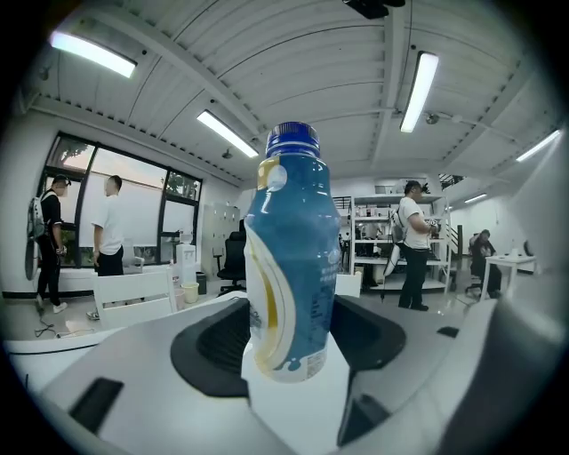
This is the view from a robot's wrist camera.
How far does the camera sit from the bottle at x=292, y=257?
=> The bottle at x=292, y=257 sits about 0.2ft away.
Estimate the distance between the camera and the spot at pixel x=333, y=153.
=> Estimated at 8.7ft.
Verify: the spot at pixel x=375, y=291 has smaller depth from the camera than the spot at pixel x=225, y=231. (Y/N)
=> Y
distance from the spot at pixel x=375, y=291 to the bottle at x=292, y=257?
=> It comes to 10.0ft.
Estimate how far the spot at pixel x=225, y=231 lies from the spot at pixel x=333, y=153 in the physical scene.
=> Roughly 10.3ft in a straight line.
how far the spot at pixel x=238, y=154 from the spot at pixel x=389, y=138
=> Close to 10.4ft.
